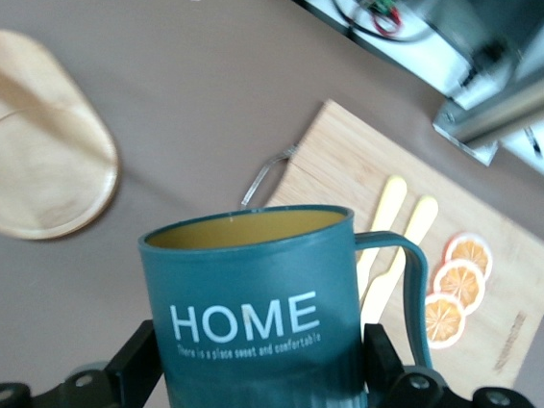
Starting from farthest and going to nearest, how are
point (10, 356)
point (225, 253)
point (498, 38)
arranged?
point (498, 38) > point (10, 356) > point (225, 253)

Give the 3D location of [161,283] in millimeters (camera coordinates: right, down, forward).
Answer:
(-34, 24, 116)

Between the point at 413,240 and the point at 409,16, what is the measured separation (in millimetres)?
281

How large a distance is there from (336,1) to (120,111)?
0.283 metres

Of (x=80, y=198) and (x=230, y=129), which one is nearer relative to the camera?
(x=80, y=198)

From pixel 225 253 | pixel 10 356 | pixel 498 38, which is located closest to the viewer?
pixel 225 253

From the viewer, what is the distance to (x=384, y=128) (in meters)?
0.419

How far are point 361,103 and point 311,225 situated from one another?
0.300 m

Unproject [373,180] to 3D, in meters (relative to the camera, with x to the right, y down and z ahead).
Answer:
(0.109, -0.025, 0.395)

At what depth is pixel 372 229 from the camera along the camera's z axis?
38.3cm

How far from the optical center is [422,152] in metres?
0.421

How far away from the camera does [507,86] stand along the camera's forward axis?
34.0 cm

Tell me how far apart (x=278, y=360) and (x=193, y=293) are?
0.032 metres

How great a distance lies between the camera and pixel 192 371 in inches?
4.55

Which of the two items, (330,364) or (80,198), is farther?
(80,198)

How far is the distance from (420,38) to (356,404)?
45.5cm

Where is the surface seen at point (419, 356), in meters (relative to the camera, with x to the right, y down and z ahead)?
(0.075, 0.077, 0.184)

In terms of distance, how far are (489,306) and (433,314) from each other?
0.072 meters

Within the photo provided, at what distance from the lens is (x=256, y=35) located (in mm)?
418

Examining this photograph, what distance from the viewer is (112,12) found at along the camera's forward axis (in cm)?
40.2

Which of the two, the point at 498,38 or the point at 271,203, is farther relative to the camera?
the point at 498,38

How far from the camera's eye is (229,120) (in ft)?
1.314

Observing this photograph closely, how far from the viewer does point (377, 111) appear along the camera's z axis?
1.384 ft
